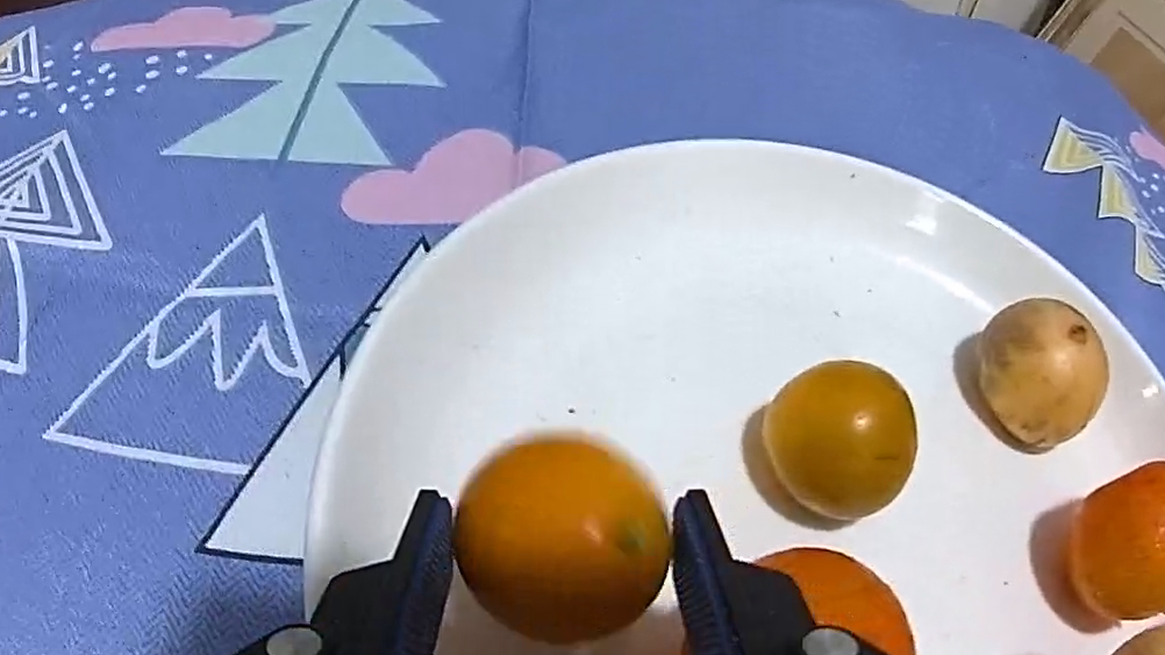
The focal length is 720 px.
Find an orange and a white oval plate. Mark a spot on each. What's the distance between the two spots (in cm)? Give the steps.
Orange: pixel (560, 533), depth ≈ 10.6 cm
White oval plate: pixel (638, 297), depth ≈ 20.1 cm
Offset across the image ≈ 4.6 cm
Depth offset = 20.1 − 10.6 = 9.5 cm
Total distance = √(offset across the image² + depth offset²) = √(4.6² + 9.5²) = 10.6 cm
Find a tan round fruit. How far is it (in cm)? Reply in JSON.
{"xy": [1038, 349], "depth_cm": 17.4}
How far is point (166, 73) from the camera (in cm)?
26.4
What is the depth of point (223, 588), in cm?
14.4
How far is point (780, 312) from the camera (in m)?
0.211
